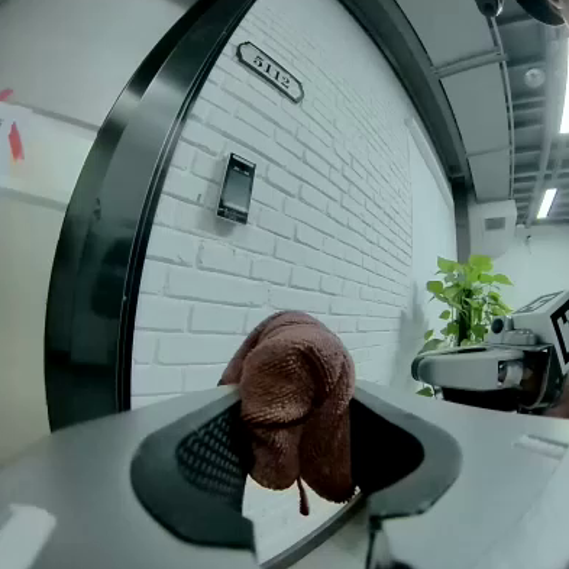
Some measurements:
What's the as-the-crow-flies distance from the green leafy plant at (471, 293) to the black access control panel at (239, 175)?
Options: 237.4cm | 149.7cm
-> 149.7cm
